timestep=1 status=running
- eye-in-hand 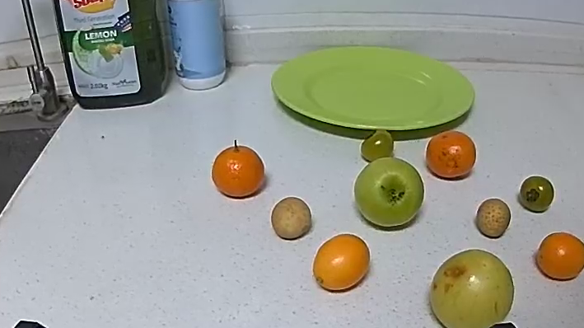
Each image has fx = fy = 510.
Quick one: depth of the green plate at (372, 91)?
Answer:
Approx. 54.8 centimeters.
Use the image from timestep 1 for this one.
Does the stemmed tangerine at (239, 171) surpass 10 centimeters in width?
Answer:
No.
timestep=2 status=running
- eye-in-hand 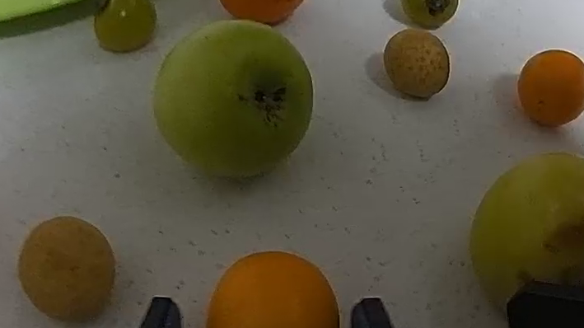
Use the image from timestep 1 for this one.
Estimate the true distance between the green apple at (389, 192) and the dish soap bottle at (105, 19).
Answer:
Approx. 34.5 centimeters.
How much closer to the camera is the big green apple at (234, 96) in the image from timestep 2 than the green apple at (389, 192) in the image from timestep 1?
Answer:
20.2 centimeters.
